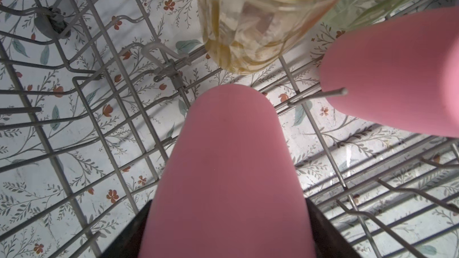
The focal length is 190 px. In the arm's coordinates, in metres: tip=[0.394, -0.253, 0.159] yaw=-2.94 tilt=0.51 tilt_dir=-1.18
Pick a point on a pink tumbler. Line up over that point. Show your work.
Pink tumbler: at (416, 67)
Spot straight below the gripper: (238, 149)
Offset right in the picture ≈ 0.095 m
Offset up in the picture ≈ 0.067 m
Picture right, in the arm's axes = (cos(yaw), sin(yaw)) = (cos(-2.94), sin(-2.94)) = (-0.980, -0.200)
Picture up, in the arm's axes = (-sin(yaw), cos(yaw)) = (0.200, -0.980)
Move = offset right × picture right + offset up × picture up = 0.095 × (-0.980, -0.200) + 0.067 × (0.200, -0.980) = (-0.080, -0.085) m
Target = tip + move = (0.394, -0.253) + (-0.080, -0.085) = (0.314, -0.338) m
Length of the move = √((-0.080)² + (-0.085)²) = 0.117 m
Lined up already (within 0.02 m)? 0.117 ≥ 0.02, so no
